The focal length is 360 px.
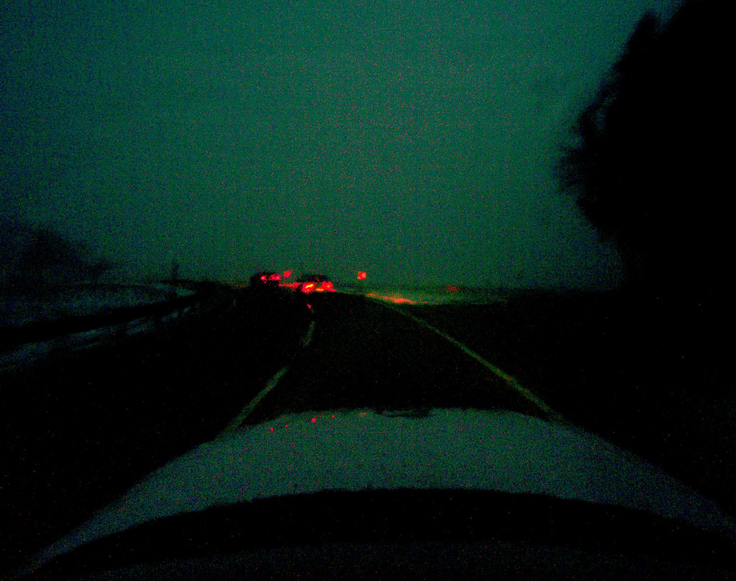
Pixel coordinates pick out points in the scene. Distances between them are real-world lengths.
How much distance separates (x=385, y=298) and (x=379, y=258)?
5.57 m

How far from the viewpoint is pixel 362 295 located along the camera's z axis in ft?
74.2

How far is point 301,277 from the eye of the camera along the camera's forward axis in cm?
3566

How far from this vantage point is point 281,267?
39694mm

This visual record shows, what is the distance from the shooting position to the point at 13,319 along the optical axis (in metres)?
15.5

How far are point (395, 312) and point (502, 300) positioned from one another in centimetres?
1050

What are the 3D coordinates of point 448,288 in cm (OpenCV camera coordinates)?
(490, -10, 2182)

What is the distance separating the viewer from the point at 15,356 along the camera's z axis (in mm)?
9848

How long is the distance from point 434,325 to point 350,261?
1558cm

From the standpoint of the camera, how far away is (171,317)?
12.1 m

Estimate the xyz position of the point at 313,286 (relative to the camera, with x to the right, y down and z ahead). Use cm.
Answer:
(-318, -28, 2188)

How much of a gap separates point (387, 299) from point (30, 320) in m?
14.9

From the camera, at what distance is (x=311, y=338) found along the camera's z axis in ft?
30.0

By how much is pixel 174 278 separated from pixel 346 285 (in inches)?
552

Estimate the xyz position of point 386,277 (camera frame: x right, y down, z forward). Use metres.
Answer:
(1.30, -0.89, 25.18)

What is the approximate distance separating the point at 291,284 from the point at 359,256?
16.9 meters

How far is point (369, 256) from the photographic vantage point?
993 inches

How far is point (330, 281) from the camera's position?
72.6 ft
